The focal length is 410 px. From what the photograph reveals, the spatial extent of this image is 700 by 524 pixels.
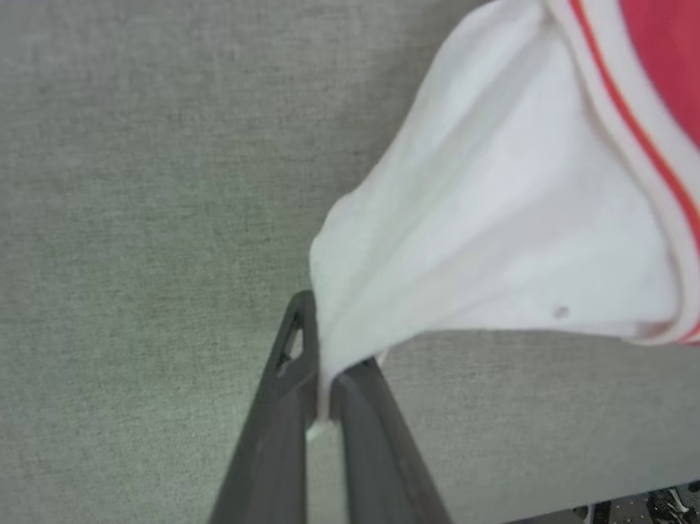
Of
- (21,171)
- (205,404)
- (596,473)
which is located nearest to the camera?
(21,171)

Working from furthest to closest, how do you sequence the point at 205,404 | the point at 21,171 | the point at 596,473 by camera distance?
1. the point at 596,473
2. the point at 205,404
3. the point at 21,171

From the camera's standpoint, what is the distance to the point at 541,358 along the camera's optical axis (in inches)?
6.48

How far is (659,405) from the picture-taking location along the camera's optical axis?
18.2 centimetres

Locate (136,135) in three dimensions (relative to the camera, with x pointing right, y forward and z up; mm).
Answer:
(-66, 123, 39)

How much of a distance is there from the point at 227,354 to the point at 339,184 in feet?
0.233

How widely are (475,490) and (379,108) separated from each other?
6.36 inches

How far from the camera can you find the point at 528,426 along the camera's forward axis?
0.175 metres

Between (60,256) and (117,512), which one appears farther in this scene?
(117,512)

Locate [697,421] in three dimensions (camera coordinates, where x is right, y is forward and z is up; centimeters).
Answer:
(15.2, 19.0, -7.0)

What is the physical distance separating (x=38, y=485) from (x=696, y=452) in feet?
0.927

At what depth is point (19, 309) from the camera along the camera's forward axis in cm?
13.2

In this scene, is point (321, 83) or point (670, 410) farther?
point (670, 410)

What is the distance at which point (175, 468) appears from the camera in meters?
0.159

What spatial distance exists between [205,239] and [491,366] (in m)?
0.114

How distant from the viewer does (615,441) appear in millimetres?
186

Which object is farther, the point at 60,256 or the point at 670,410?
the point at 670,410

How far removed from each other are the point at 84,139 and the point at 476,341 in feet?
0.490

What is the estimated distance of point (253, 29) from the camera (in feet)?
0.395

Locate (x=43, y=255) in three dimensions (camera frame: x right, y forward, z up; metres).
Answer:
(-0.100, 0.128, 0.002)

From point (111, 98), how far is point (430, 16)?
101 millimetres

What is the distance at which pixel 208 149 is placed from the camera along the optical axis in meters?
0.126

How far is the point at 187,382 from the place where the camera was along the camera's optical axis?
0.484 ft
